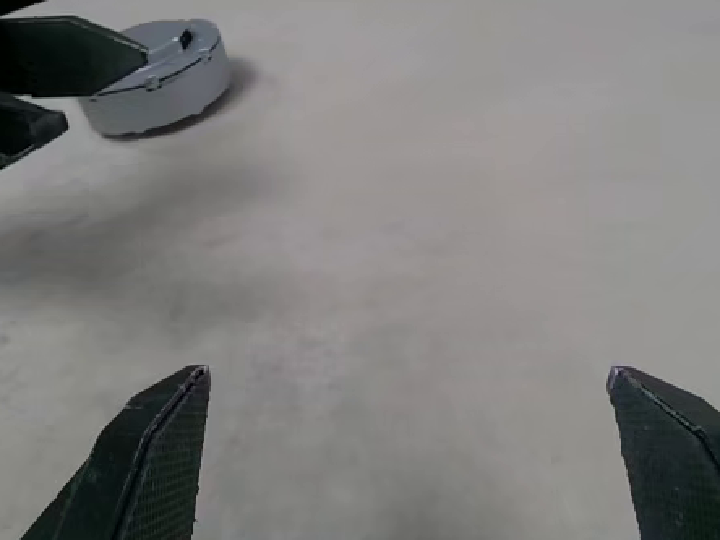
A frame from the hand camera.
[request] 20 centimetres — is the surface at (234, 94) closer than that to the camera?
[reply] no
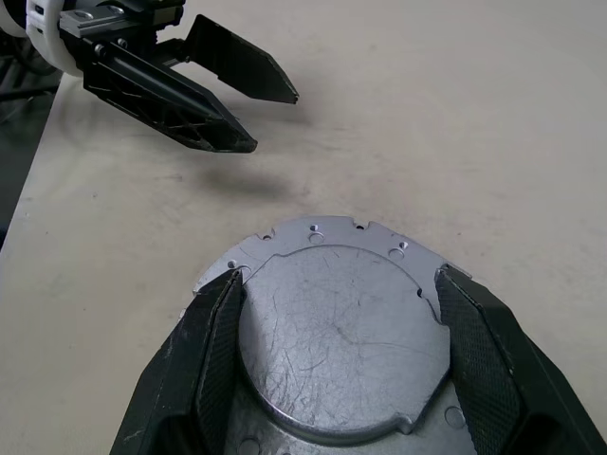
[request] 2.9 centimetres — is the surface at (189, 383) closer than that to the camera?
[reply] no
